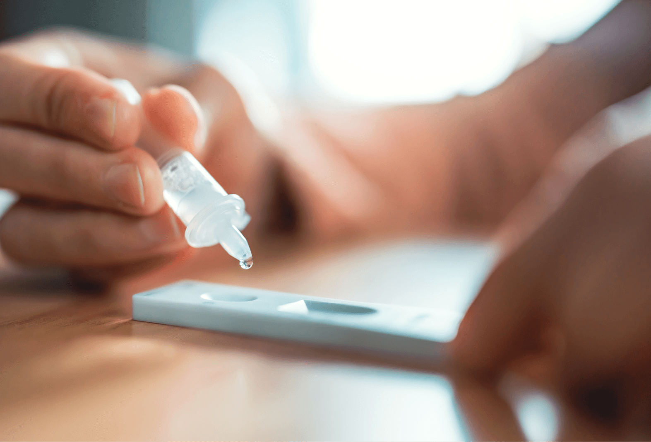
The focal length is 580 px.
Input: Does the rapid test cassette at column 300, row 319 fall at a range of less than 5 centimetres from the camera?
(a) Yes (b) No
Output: b
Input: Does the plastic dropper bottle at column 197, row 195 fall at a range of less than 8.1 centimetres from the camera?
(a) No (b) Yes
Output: a
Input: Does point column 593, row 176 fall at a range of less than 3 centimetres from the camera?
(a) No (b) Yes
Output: a
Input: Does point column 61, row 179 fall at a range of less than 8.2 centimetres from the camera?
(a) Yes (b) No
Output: b
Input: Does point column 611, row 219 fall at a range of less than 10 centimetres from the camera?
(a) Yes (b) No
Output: a
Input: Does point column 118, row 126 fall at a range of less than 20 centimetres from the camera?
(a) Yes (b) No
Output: a
